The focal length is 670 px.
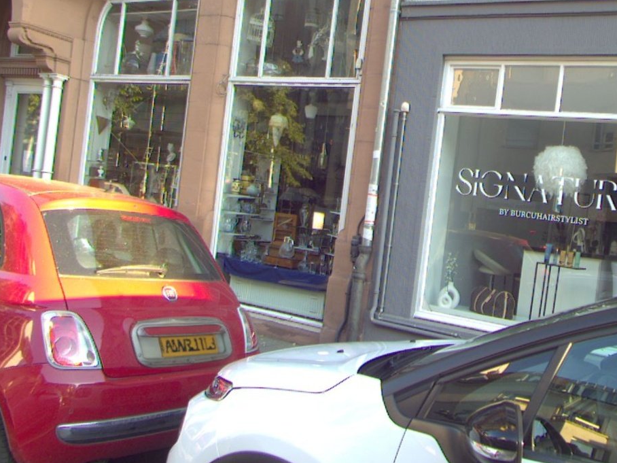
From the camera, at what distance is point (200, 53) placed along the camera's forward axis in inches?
331

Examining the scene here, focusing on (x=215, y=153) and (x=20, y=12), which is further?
(x=20, y=12)

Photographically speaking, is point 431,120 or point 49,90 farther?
point 49,90

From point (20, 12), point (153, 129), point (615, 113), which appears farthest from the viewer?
point (153, 129)

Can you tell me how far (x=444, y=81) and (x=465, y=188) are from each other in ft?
5.02

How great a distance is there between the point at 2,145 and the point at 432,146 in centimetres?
704

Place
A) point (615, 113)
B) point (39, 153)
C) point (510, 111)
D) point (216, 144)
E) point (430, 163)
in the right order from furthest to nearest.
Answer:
point (39, 153)
point (216, 144)
point (430, 163)
point (510, 111)
point (615, 113)

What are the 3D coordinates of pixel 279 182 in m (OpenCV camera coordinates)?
(-0.37, -0.65, 9.43)

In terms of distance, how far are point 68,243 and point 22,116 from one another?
27.0ft

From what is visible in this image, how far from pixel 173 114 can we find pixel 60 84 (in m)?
6.78

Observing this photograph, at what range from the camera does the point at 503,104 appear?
20.3 feet

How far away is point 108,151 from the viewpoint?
9901mm

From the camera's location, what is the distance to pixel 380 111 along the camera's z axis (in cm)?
692

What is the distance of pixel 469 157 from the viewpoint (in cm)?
763

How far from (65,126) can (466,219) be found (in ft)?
18.3

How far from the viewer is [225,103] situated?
8316 mm

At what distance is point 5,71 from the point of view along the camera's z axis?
414 inches

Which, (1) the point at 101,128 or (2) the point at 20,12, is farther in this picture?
(1) the point at 101,128

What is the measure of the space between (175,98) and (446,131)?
1078 centimetres

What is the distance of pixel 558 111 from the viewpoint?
233 inches

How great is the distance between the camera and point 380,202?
22.2 ft

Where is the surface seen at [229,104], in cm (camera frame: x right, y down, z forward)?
(-92, -148, 833)

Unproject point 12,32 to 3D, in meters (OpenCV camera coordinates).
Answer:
(-3.70, -2.43, 9.12)
